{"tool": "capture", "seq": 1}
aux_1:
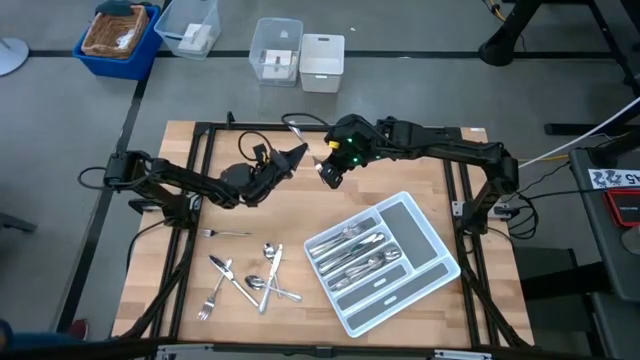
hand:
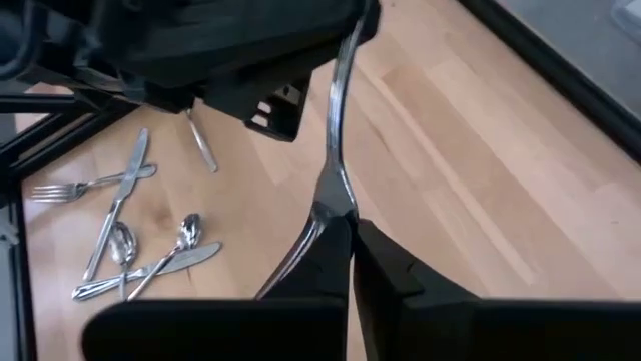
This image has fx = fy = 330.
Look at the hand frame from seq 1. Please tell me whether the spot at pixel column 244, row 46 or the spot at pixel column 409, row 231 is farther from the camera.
The spot at pixel column 409, row 231.
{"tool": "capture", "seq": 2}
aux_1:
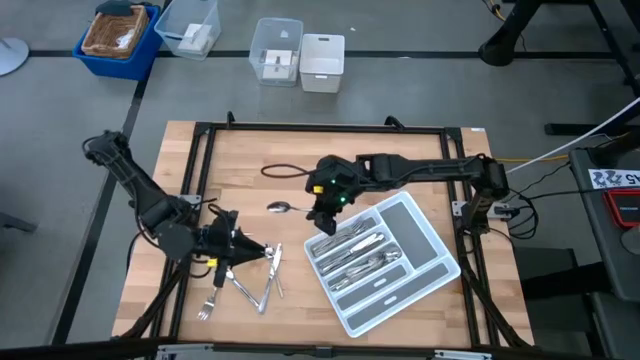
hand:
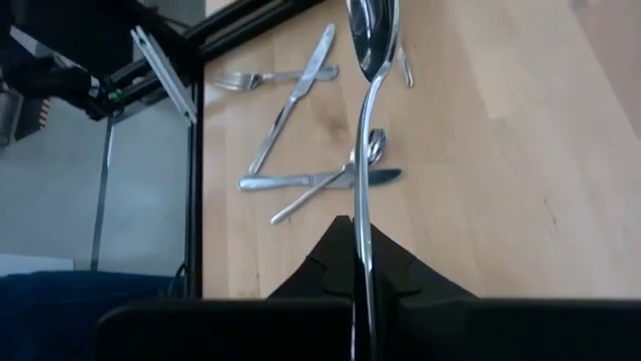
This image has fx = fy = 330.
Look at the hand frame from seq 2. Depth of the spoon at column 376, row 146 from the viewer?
0.352 meters.
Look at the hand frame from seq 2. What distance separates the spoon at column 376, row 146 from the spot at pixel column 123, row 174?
2.117 meters.
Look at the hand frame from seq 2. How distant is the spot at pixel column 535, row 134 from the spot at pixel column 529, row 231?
0.087 meters.
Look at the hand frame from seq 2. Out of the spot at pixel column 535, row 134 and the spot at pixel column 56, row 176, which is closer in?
The spot at pixel column 535, row 134.
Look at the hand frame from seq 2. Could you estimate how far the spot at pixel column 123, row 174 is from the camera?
2.032 meters.
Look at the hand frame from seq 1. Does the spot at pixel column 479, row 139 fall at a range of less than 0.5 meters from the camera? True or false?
True.
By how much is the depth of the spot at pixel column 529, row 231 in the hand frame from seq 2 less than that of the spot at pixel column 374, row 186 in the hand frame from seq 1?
0.105 meters.
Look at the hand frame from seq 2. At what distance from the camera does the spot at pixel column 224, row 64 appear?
0.521 meters.
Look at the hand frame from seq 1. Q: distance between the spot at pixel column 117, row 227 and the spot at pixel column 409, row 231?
0.388 meters.
